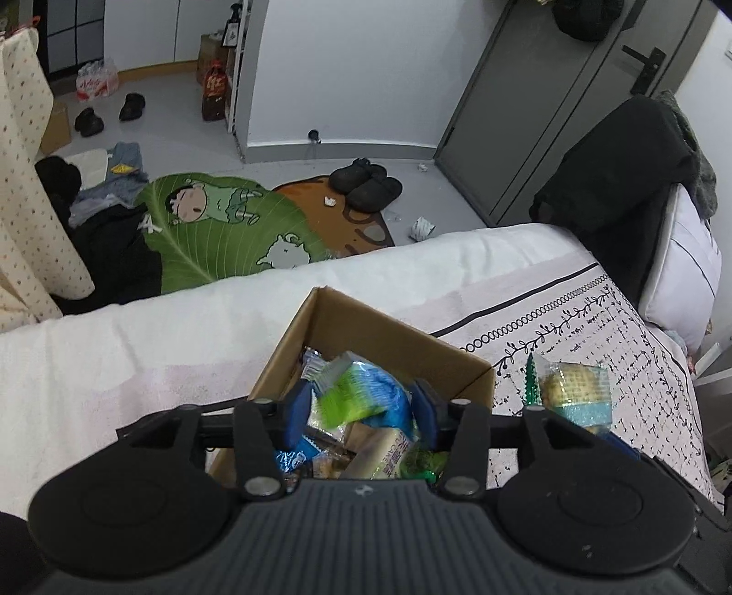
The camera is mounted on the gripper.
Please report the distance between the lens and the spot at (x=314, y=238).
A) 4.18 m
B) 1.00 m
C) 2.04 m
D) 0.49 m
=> B
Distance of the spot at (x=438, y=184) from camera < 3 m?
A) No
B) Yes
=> B
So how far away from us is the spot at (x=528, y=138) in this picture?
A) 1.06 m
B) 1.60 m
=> A
